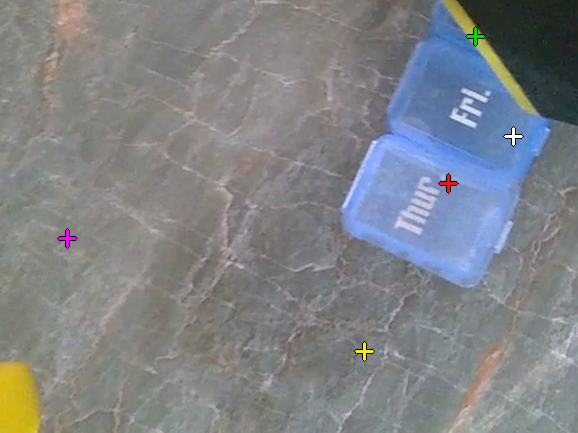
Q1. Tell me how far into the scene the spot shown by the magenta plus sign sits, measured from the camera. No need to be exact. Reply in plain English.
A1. From the lens, the spot shown by the magenta plus sign is about 17 cm away.

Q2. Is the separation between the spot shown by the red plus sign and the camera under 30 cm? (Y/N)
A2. Y

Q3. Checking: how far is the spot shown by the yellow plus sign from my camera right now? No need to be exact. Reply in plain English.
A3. Along the camera's viewing axis, the spot shown by the yellow plus sign is 17 cm out.

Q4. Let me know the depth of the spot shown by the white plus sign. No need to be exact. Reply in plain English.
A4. The range from the camera to the spot shown by the white plus sign is 14 cm.

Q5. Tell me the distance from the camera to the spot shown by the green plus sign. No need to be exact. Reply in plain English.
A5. From where the picture was taken, the spot shown by the green plus sign is about 11 cm away.

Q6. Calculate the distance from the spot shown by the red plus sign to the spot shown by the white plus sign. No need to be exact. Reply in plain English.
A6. The vector from the spot shown by the red plus sign to the spot shown by the white plus sign has a length of 2 cm.

